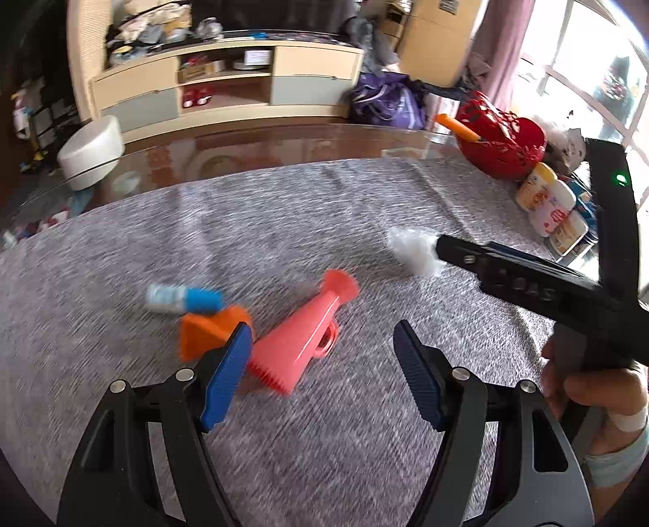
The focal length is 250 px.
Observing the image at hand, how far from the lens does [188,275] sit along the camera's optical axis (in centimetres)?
17.9

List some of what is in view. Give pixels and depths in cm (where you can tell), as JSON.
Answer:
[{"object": "wrapper", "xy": [414, 251], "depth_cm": 20.1}, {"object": "TV cabinet", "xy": [227, 81]}, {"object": "small blue-capped tube", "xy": [183, 298], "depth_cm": 14.9}, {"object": "pink toy megaphone", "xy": [308, 333], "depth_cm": 14.3}, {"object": "red openwork basket", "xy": [503, 142], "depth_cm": 33.3}, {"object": "white round stool", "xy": [91, 152]}]

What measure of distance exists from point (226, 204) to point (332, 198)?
110 millimetres

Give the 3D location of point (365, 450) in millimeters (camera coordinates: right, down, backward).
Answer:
(26, 123, -127)

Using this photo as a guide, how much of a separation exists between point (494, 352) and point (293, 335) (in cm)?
18.4

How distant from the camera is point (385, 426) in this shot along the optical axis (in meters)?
0.139

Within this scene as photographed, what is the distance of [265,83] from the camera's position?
3.604ft

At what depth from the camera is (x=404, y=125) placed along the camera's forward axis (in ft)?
4.120

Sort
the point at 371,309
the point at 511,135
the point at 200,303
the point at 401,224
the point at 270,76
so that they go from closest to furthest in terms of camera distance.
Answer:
the point at 200,303, the point at 371,309, the point at 401,224, the point at 511,135, the point at 270,76

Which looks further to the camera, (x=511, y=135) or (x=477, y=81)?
(x=477, y=81)

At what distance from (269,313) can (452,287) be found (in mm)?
169

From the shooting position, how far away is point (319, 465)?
0.117 meters

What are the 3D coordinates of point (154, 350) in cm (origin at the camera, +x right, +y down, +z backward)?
(-12.2, 6.3, -13.9)

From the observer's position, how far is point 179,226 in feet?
0.670

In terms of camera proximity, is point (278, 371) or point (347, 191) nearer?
point (278, 371)

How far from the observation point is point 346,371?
15.9cm

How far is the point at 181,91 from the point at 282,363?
4.695ft

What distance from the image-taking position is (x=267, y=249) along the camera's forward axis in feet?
0.681
